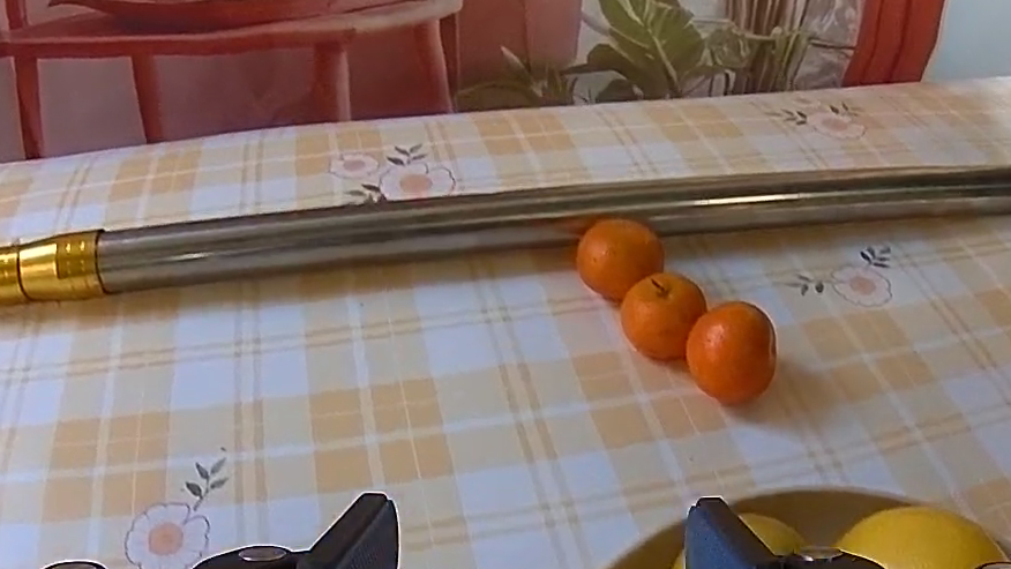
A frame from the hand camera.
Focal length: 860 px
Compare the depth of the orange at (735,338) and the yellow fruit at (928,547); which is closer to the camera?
the yellow fruit
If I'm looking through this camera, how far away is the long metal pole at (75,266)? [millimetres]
approx. 344 mm
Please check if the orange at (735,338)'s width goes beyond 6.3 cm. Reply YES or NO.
NO
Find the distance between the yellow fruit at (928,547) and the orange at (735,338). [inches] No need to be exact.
approx. 5 in
